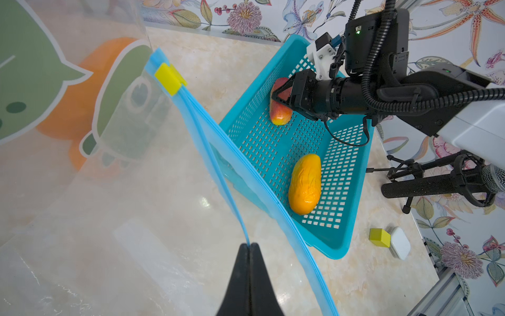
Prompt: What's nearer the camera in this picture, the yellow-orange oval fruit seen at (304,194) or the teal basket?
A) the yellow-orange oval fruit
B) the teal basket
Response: A) the yellow-orange oval fruit

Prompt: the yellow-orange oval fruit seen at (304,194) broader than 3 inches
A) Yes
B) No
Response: B) No

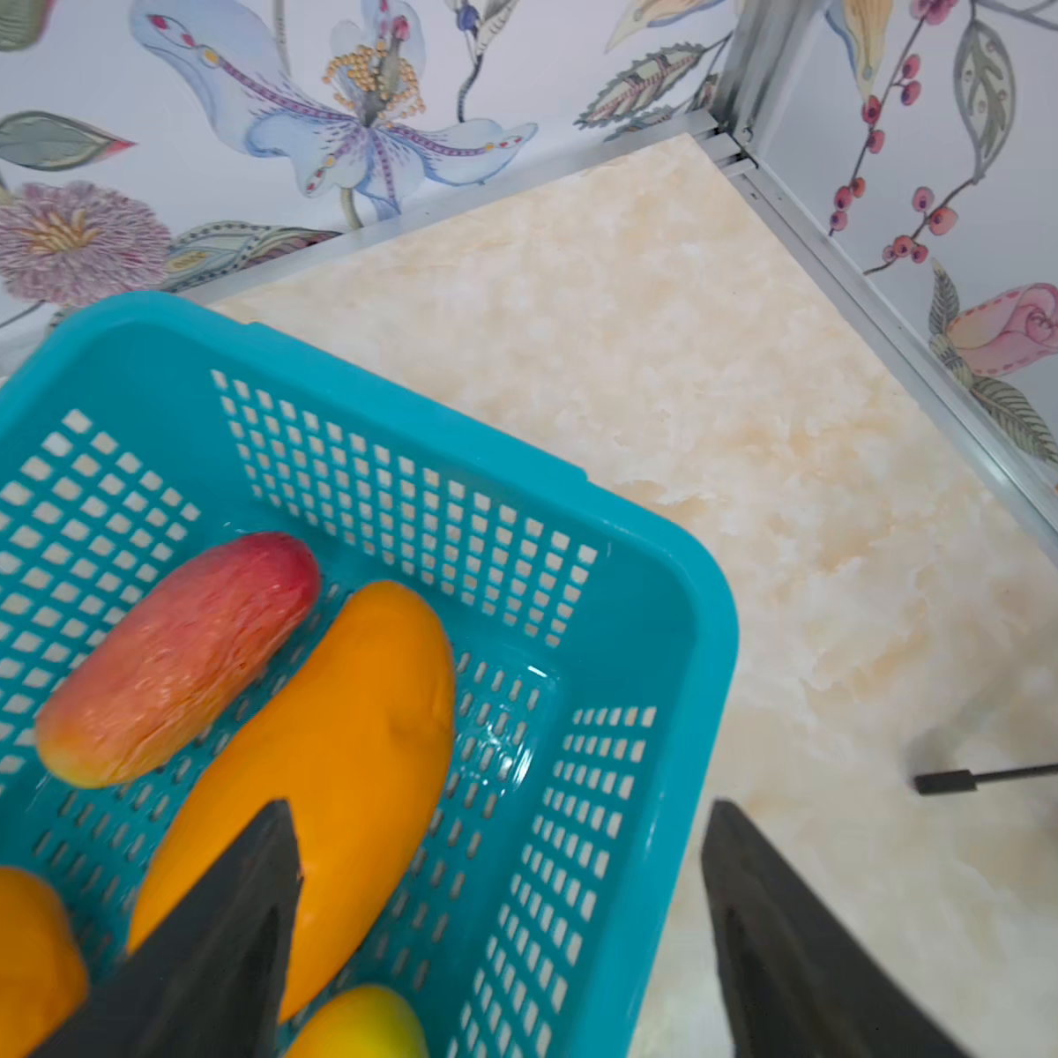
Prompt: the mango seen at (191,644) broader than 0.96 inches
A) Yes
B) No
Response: A) Yes

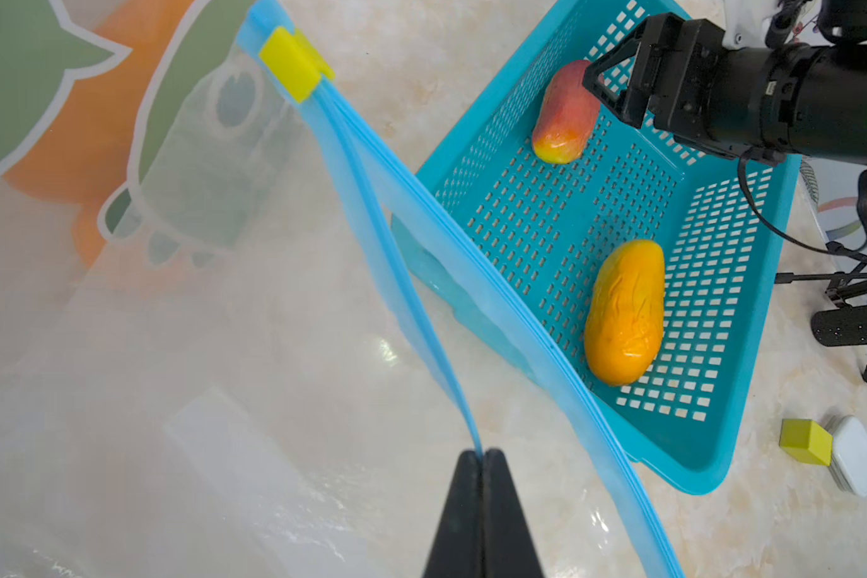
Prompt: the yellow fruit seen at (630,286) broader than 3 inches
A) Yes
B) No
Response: B) No

